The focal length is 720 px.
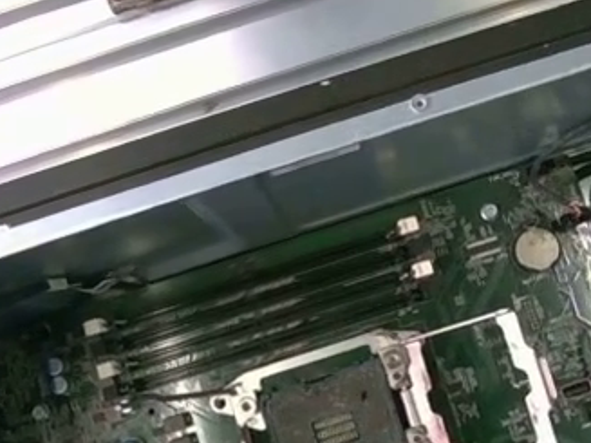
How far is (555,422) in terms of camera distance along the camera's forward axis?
312 millimetres

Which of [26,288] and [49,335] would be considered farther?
[49,335]

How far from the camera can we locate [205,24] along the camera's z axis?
1.272 ft

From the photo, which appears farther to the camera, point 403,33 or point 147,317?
point 403,33

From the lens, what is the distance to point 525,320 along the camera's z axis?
321 mm

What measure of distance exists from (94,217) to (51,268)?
0.100 meters

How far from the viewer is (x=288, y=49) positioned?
37.8cm

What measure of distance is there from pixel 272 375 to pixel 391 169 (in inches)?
4.49

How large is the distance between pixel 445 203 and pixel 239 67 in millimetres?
128

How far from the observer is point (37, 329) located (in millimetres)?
341

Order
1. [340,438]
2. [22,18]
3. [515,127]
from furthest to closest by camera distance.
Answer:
1. [22,18]
2. [340,438]
3. [515,127]

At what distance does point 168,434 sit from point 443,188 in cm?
17.1

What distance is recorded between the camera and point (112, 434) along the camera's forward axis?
1.082ft

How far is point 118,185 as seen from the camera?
0.639ft

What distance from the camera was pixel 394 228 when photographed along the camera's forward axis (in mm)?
322

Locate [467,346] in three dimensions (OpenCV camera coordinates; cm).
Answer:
(7.9, 5.7, 32.1)

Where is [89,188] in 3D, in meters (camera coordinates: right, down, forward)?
(-0.054, -0.008, 0.195)
